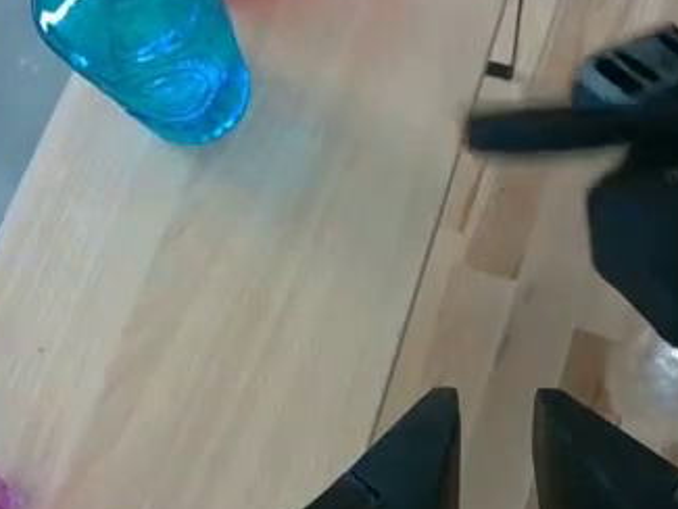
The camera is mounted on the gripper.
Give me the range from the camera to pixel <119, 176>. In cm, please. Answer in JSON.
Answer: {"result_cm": 34.0}
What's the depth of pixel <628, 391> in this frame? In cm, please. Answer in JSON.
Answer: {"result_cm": 40.3}
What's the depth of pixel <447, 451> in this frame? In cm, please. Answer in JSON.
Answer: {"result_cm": 7.9}
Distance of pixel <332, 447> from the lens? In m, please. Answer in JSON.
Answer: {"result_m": 0.283}
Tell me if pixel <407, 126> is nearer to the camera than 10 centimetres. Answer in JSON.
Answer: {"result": false}
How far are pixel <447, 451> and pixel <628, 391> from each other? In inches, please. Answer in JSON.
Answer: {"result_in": 14.6}
